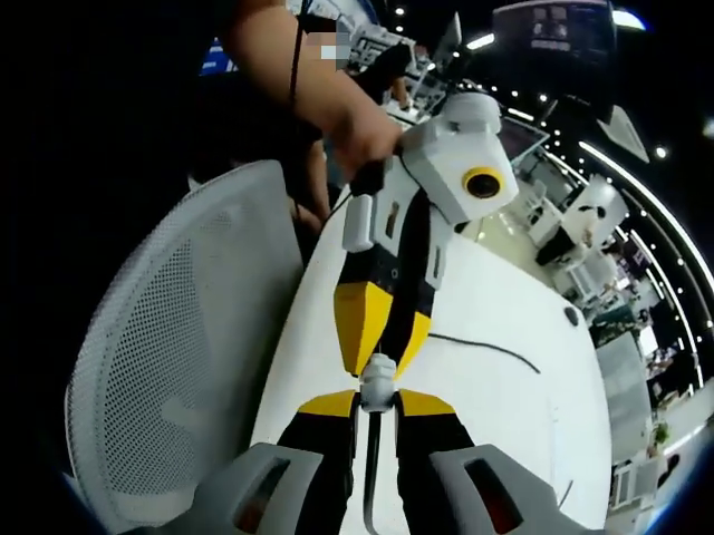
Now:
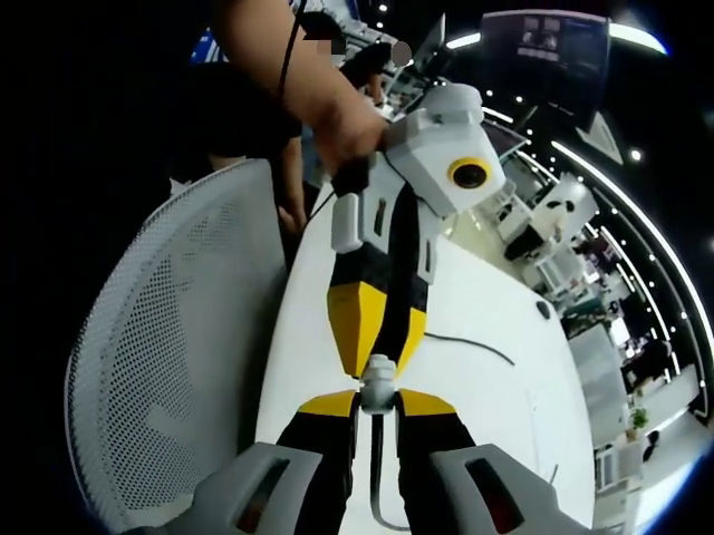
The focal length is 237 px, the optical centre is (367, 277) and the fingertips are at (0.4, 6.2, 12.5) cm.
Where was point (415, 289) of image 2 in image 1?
[421, 293]
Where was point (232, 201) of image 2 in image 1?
[244, 199]
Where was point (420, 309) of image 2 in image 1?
[424, 313]
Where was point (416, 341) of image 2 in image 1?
[420, 343]
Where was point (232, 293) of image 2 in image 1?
[245, 288]
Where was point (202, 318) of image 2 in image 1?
[213, 310]
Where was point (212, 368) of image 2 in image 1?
[222, 361]
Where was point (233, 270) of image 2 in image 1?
[247, 264]
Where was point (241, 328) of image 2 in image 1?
[254, 323]
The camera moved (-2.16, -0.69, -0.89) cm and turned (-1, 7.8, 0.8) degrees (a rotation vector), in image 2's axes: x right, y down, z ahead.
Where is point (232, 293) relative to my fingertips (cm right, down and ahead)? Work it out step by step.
Match in image 1: (245, 288)
Lens distortion: too large to triangulate
Depth by eye ≈ 24.2 cm
Right of the camera ≈ -15.6 cm
Down from the camera ≈ 1.9 cm
From the fingertips = (right, down, depth) − fingertips = (-15.6, 1.9, 24.2) − (0.4, 6.2, 12.5) = (-16.0, -4.3, 11.7) cm
Would closing now pinch that exact spot? no
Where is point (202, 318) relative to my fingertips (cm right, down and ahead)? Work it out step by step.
Match in image 1: (213, 310)
Lens distortion: too large to triangulate
Depth by eye ≈ 19.4 cm
Right of the camera ≈ -16.7 cm
Down from the camera ≈ 4.1 cm
From the fingertips = (right, down, depth) − fingertips = (-16.7, 4.1, 19.4) − (0.4, 6.2, 12.5) = (-17.1, -2.1, 6.9) cm
Would closing now pinch that exact spot? no
